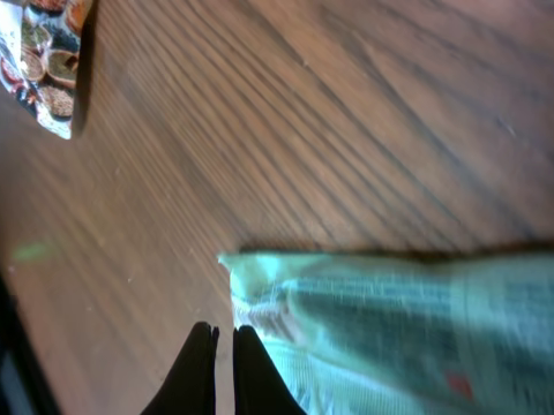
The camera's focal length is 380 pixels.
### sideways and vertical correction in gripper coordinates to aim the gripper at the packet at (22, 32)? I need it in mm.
left by 101 mm, then up by 73 mm

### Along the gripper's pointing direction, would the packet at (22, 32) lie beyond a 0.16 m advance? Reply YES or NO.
NO

